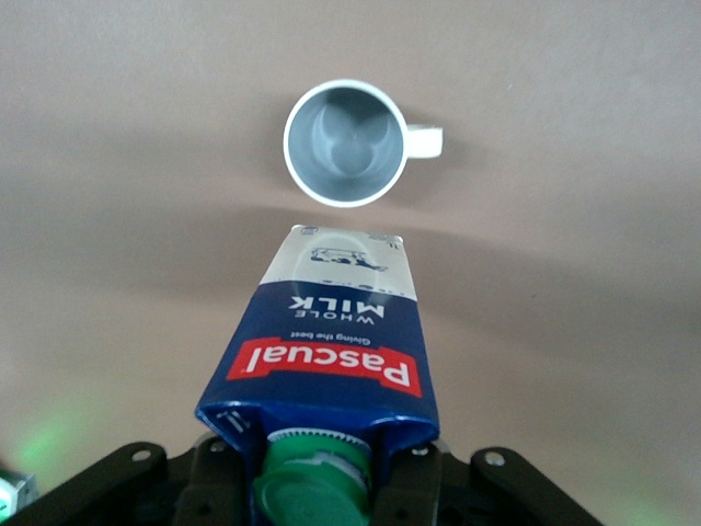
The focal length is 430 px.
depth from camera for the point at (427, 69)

That's 0.347 m.

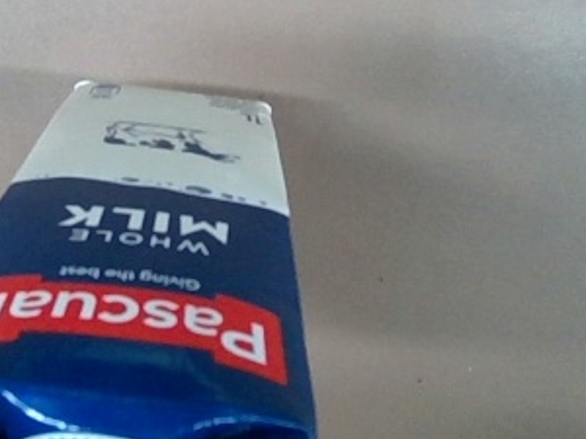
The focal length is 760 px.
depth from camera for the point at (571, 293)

That's 0.408 m.

